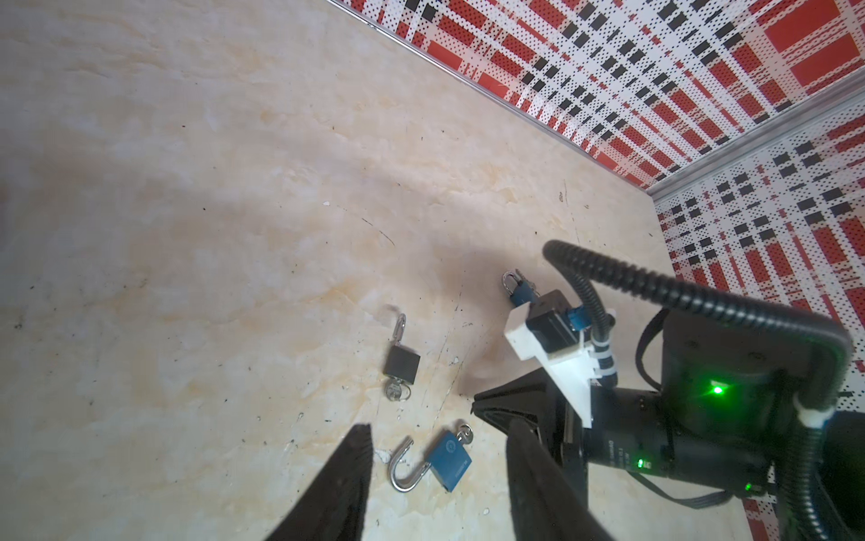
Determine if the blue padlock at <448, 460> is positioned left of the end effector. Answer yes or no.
no
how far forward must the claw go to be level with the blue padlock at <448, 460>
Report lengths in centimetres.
approximately 12.6 centimetres
